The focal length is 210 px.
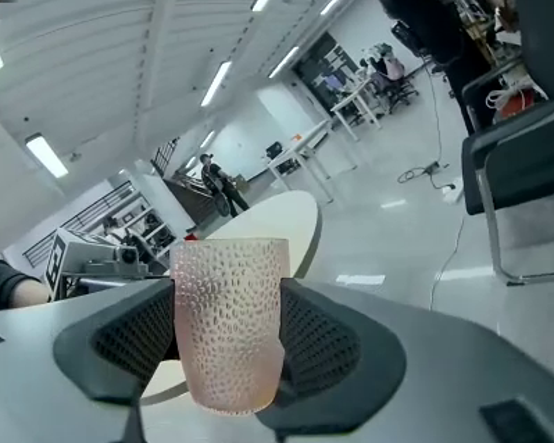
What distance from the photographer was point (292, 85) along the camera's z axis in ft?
15.64

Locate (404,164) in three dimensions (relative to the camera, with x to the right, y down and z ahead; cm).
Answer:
(131.5, -51.5, 200.7)

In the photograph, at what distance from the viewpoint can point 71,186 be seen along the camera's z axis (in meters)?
3.00

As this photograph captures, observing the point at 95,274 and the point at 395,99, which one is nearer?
the point at 95,274

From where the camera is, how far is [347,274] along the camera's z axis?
4.737 feet

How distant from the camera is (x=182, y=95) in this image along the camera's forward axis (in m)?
3.39

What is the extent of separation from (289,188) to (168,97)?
2.87m

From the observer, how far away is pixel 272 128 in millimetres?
4815

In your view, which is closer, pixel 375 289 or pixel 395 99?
pixel 375 289

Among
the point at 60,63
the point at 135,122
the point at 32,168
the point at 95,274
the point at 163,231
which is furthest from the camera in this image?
the point at 163,231

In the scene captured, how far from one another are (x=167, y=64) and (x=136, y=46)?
760 mm

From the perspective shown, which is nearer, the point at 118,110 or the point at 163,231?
the point at 118,110

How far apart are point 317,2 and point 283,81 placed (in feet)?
6.91

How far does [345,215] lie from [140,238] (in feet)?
7.86

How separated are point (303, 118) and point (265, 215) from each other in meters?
4.83

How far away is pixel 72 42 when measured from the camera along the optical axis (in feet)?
2.90

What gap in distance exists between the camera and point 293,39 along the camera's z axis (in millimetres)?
4054

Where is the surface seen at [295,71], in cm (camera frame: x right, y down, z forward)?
(66.1, -391.1, 476.1)

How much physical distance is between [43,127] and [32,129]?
15.4 centimetres

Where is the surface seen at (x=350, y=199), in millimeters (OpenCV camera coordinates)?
(798, -220, 2287)

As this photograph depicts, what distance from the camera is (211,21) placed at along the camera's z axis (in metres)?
2.06

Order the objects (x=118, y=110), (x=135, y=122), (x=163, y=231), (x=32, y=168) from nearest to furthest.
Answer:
(x=32, y=168) < (x=118, y=110) < (x=135, y=122) < (x=163, y=231)

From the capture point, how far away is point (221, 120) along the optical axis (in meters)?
4.64
